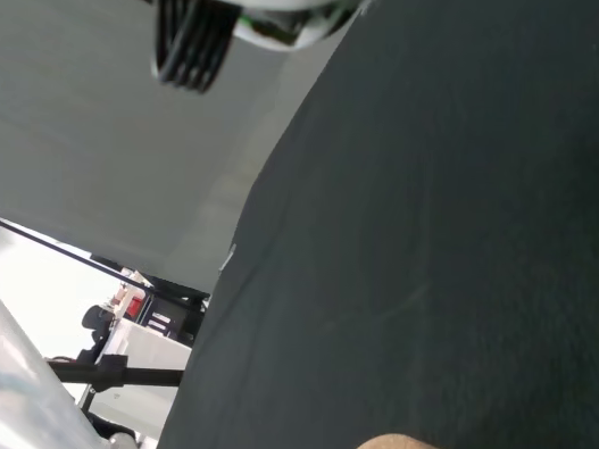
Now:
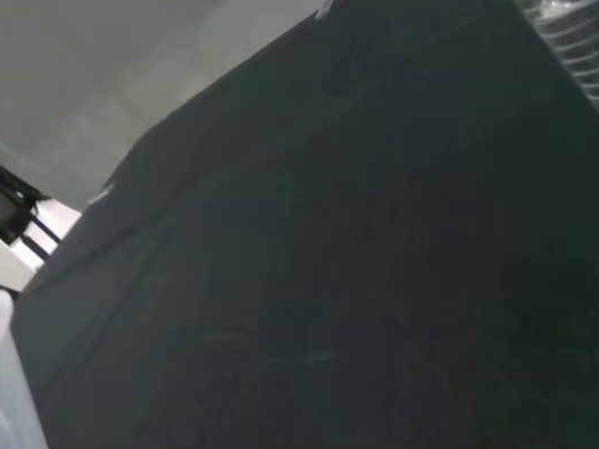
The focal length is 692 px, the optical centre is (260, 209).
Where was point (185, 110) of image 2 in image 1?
[277, 151]
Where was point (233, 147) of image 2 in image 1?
[317, 158]
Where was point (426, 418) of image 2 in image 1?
[519, 301]
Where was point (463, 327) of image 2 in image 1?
[534, 200]
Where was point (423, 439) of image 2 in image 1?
[521, 321]
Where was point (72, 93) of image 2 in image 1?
[182, 181]
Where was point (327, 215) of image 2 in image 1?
[400, 169]
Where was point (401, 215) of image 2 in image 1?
[461, 132]
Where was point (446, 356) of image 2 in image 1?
[525, 234]
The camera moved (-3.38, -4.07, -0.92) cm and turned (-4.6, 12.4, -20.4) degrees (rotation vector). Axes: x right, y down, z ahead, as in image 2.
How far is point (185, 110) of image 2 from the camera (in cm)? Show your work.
Same point in image 1: (277, 151)
Lens distortion: small
With the camera's turn undone = (277, 151) rotated by (4.6, -12.4, 20.4) degrees = (158, 77)
Parallax in y = 77 - 110 = -33 px
Pixels from centre = 77 - 209 = -132 px
Depth = (focal length * move down - pixels from centre * move ahead) / parallax = (692 * (-4.07) - (-132) * (-0.92)) / (-33) = (-2816.44 - 121.44) / (-33) = -2937.88 / (-33) = 89.0 cm
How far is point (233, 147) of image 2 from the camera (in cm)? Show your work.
Same point in image 1: (317, 158)
Lens distortion: small
With the camera's turn undone = (317, 158) rotated by (4.6, -12.4, 20.4) degrees = (194, 99)
Parallax in y = 99 - 147 = -48 px
Pixels from centre = 99 - 209 = -110 px
Depth = (focal length * move down - pixels from centre * move ahead) / parallax = (692 * (-4.07) - (-110) * (-0.92)) / (-48) = (-2816.44 - 101.2) / (-48) = -2917.64 / (-48) = 60.8 cm
